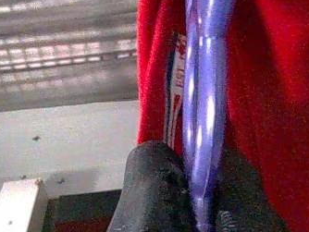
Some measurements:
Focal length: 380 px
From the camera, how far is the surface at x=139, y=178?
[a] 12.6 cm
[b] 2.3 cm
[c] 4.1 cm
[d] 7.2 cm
d

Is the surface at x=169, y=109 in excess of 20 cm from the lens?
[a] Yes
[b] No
b

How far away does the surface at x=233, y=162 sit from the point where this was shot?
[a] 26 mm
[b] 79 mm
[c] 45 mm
b

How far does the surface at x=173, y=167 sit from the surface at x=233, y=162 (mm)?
14 mm.

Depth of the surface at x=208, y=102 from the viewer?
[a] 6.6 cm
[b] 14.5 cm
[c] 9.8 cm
a

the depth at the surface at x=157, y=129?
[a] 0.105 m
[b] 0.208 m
a

